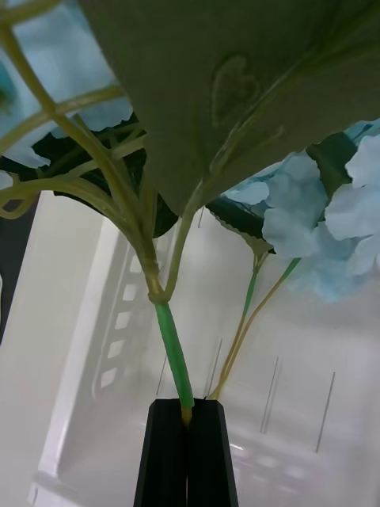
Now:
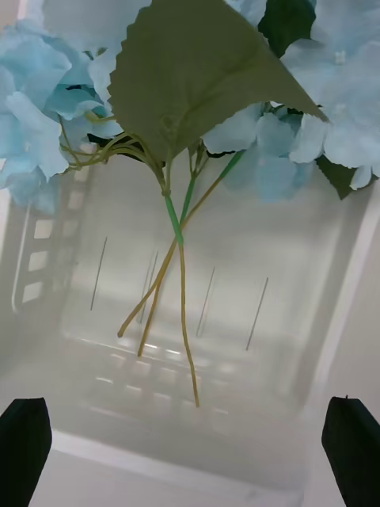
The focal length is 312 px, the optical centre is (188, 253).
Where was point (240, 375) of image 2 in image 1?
[310, 482]
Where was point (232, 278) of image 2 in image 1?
[297, 371]
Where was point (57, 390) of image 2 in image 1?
[124, 481]
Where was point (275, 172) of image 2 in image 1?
[337, 273]
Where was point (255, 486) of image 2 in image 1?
out of view
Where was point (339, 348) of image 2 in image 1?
out of view
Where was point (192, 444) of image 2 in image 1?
out of view
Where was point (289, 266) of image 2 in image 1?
[357, 361]
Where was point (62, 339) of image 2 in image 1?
[128, 423]
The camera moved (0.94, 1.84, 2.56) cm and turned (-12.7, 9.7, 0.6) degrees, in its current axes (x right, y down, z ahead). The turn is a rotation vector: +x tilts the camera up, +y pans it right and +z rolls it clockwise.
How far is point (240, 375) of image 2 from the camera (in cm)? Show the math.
In image 1: (310, 482)
Lens distortion: too large to triangulate
Depth ≈ 30.4 cm
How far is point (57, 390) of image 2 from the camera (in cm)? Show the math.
In image 1: (124, 481)
Lens distortion: small
Without the rotation = (124, 481) rotated by (12.7, -9.7, -0.6) degrees = (80, 397)
Shift in x = 80 − 57 = 23 px
Pixels from centre = 80 − 188 = -108 px
Depth = (focal length × move right − pixels from centre × move ahead) ÷ shift = (312 × 0.94 − (-108) × 2.56) ÷ 23 = (293.28 − (-276.48)) ÷ 23 = 569.76 ÷ 23 = 24.8 cm
